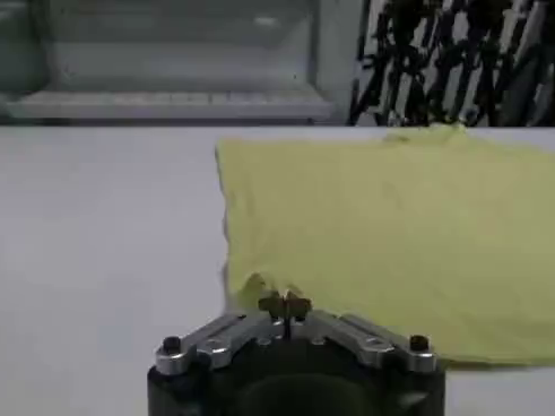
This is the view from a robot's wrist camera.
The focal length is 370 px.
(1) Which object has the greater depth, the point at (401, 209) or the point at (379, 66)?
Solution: point at (379, 66)
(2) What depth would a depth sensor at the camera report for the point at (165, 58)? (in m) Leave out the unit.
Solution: 1.30
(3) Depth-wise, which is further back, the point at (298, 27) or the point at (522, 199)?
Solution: point at (298, 27)
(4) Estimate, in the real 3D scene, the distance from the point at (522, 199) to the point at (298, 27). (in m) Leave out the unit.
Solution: 1.11
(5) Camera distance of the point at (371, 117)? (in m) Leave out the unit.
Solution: 1.37
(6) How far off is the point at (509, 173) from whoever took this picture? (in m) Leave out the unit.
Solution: 0.50
